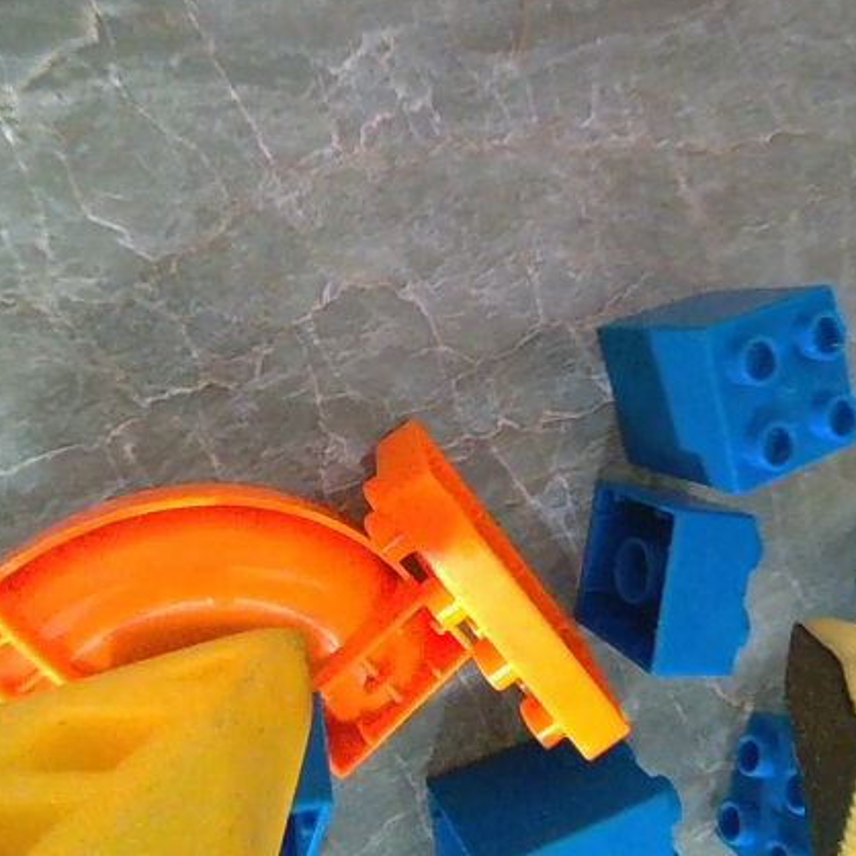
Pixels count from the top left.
If you guide a person sharing the camera's view toward the curved orange arch at x=197, y=590 by clock directions, with 12 straight ahead, is it closer to 9 o'clock or 3 o'clock? Answer in JSON. -> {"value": "9 o'clock"}
Reading the camera's view from left to right, is the gripper reached after the curved orange arch at x=197, y=590? Answer in JSON. -> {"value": "yes"}
